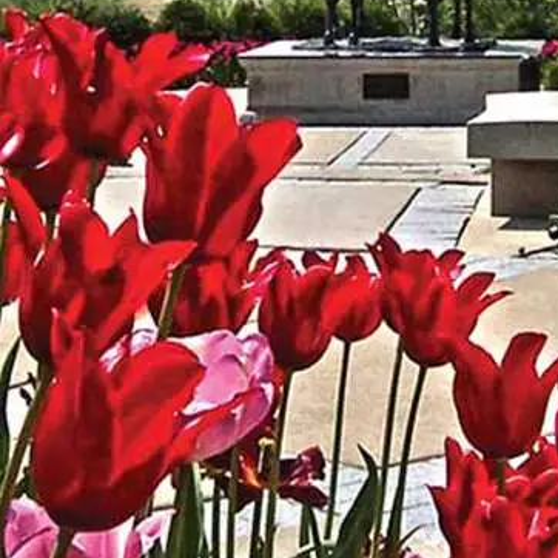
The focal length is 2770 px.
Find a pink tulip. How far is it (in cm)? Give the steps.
Location: (219, 381)
Endpoints: (136, 330), (268, 413)
Size in pixels = √((268 − 136)² + (413 − 330)²) = 156 px
Real size ≈ 7.4 cm
Depth = focal length × real size / size in pixels = 2770 × 7.4 / 156 = 131.4 cm
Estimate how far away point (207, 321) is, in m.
1.364
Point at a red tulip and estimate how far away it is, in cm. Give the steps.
Location: (113, 432)
Endpoints: (51, 517), (176, 344)
Size in pixels = √((176 − 51)² + (517 − 344)²) = 213 px
Real size ≈ 9.6 cm
Depth = focal length × real size / size in pixels = 2770 × 9.6 / 213 = 124.8 cm
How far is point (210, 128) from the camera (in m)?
1.324
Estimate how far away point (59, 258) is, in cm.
129.1
